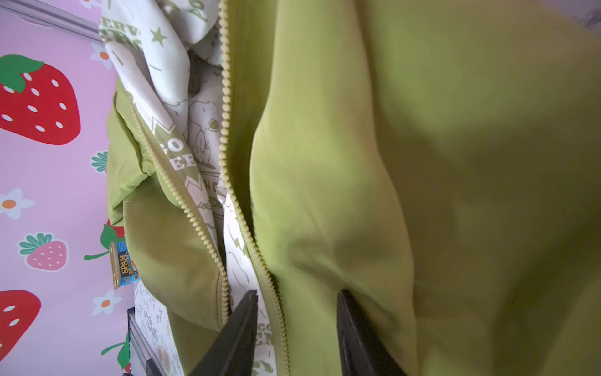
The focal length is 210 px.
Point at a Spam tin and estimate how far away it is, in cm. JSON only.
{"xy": [124, 265], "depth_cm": 49.1}
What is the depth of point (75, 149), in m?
0.54
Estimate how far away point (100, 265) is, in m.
0.58
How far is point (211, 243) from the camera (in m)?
0.14
